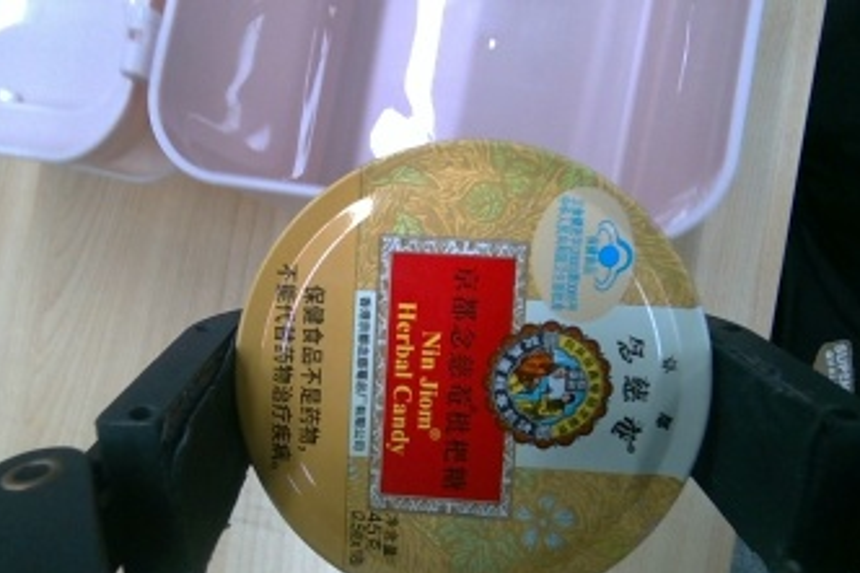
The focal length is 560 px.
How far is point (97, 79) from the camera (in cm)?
19.5
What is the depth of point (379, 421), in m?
0.079
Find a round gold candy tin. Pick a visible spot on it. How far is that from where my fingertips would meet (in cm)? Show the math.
Where the fingertips would meet: pixel (447, 348), depth ≈ 11.4 cm
Round gold candy tin: pixel (472, 372), depth ≈ 7.8 cm
Ahead = object depth - fingertip depth = 7.8 - 11.4 = -3.6 cm
Right of the fingertips ≈ 0.1 cm
Down from the fingertips ≈ 0.1 cm
Straight-line distance = √(ahead² + right² + down²) = √((-3.6)² + 0.1² + 0.1²) = 3.6 cm
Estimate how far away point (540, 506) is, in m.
0.079
